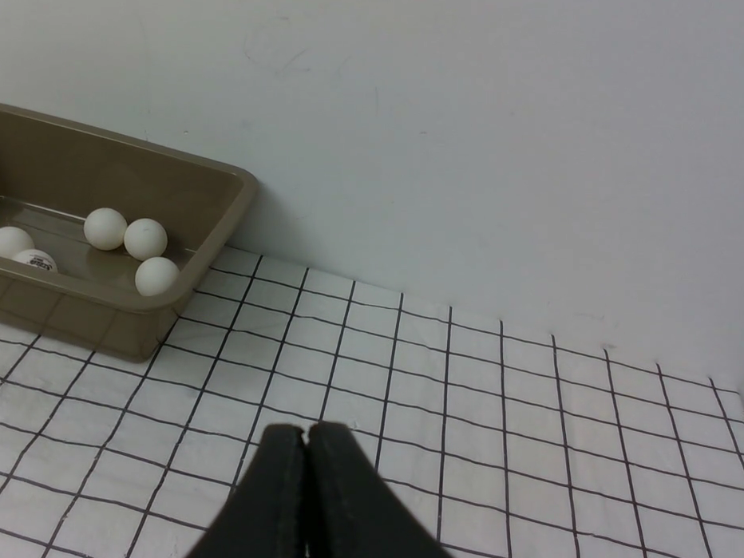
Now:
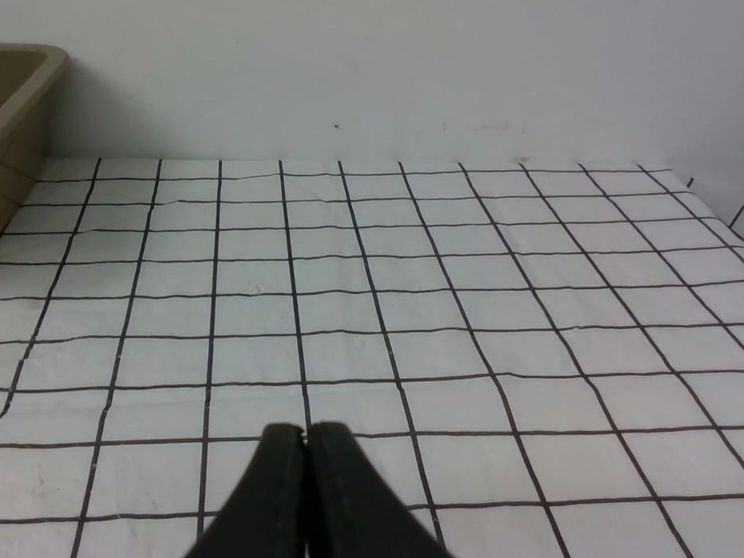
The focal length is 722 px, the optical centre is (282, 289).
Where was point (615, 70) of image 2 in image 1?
[707, 303]
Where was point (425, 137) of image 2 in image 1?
[529, 309]
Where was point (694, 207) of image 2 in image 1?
[741, 440]
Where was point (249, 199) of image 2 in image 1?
[368, 329]
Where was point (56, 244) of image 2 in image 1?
[215, 337]
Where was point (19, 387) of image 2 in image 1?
[172, 466]
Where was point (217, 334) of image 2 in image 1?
hidden
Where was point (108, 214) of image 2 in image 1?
[257, 316]
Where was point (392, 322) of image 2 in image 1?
[449, 487]
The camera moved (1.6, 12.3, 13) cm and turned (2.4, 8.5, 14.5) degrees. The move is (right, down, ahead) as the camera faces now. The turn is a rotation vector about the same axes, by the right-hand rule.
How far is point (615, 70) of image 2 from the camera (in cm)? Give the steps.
Match in image 1: (707, 303)
Lens distortion: small
With the camera's turn undone = (707, 303) rotated by (-2.4, -8.5, -14.5) degrees = (569, 245)
Disparity in y = 245 − 70 = 175 px
Pixels from centre = 245 − 289 = -44 px
Depth = (focal length × move down − pixels from centre × move ahead) / disparity = (722 × 12.3 − (-44) × 13) / 175 = (8880.6 − (-572)) / 175 = 9452.6 / 175 = 54.0 cm
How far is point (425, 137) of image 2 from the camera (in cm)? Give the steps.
Match in image 1: (529, 309)
Lens distortion: small
With the camera's turn undone = (529, 309) rotated by (-2.4, -8.5, -14.5) degrees = (416, 291)
Disparity in y = 291 − 137 = 154 px
Pixels from centre = 291 − 289 = 2 px
Depth = (focal length × move down − pixels from centre × move ahead) / disparity = (722 × 12.3 − 2 × 13) / 154 = (8880.6 − 26) / 154 = 8854.6 / 154 = 57.5 cm
